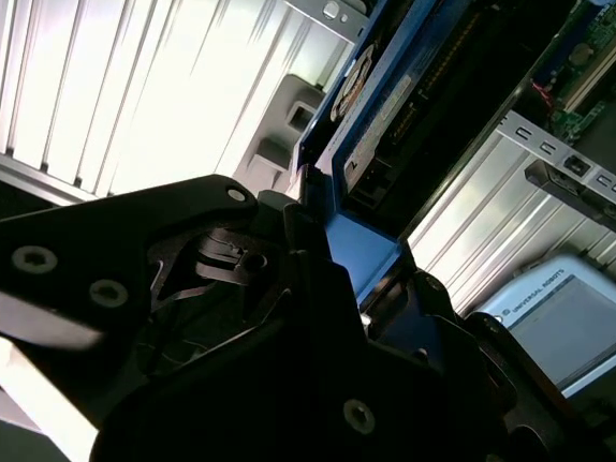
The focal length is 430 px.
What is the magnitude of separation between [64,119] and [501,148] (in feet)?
1.60

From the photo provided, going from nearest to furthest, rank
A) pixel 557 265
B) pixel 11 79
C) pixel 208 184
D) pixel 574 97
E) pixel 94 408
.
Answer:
pixel 94 408
pixel 208 184
pixel 574 97
pixel 11 79
pixel 557 265

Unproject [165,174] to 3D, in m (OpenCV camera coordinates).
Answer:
(-0.167, -0.067, 0.499)

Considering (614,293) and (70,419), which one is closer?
(70,419)

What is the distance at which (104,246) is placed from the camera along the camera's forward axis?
3.01 inches

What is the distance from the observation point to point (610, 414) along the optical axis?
1934mm

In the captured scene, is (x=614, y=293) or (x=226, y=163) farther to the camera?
(x=614, y=293)

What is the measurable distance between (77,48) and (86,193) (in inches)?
6.53

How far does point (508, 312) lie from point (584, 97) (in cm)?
27.1

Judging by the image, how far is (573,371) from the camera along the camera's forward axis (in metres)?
0.60

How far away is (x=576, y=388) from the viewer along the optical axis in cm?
62.3

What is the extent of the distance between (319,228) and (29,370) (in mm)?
73

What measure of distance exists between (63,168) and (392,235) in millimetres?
484

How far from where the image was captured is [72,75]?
44.5 centimetres

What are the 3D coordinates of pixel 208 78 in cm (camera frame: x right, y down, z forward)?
(-10.3, -15.9, 44.3)

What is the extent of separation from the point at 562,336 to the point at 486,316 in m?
0.54

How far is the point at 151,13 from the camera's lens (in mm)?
413

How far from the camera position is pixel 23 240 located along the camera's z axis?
69 mm

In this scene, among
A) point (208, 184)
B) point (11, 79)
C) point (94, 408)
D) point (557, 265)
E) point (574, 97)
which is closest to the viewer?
point (94, 408)

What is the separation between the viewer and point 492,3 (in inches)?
4.48

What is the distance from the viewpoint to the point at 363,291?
0.458ft

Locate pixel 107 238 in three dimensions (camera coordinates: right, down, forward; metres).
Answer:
(-0.037, 0.001, 0.078)

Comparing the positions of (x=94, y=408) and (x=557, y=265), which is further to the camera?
(x=557, y=265)
